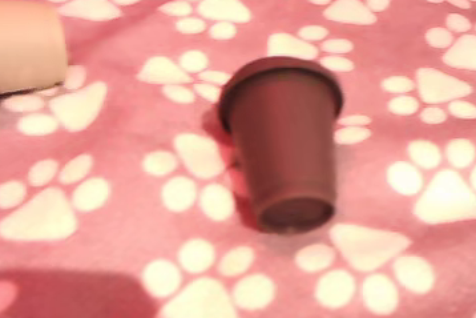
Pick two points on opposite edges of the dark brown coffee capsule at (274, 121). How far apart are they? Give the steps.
Actual span ~ 4.6 cm
Edge pixels: (274, 57), (274, 232)
Span in pixels = 232 - 57 = 175 px
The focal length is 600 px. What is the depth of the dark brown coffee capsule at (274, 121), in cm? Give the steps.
Depth = focal length * actual span / span in pixels = 600 * 4.6 / 175 = 15.8 cm
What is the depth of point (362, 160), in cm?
17.8
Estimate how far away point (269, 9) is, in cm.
23.0
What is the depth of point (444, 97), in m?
0.206
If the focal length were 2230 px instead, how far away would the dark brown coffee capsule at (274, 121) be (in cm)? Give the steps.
Depth = focal length * actual span / span in pixels = 2230 * 4.6 / 175 = 58.6 cm
